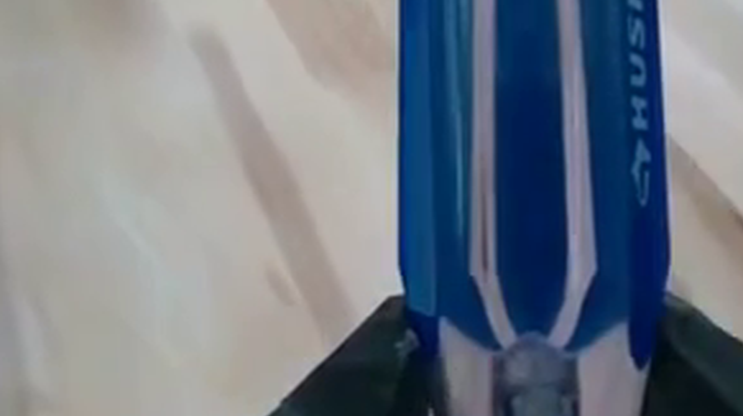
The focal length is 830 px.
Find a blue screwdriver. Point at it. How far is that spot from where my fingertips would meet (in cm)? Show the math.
Where the fingertips would meet: at (523, 338), depth ~ 10.9 cm
Blue screwdriver: at (522, 77), depth ~ 8.0 cm
Forward = object depth - fingertip depth = 8.0 - 10.9 = -2.9 cm
Right of the fingertips ~ -0.3 cm
Down from the fingertips ~ -3.0 cm
Distance = sqrt(forward**2 + right**2 + down**2) = sqrt((-2.9)**2 + (-0.3)**2 + (-3.0)**2) = 4.2 cm
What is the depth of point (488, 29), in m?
0.08
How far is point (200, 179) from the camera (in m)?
0.33
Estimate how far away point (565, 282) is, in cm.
8.1
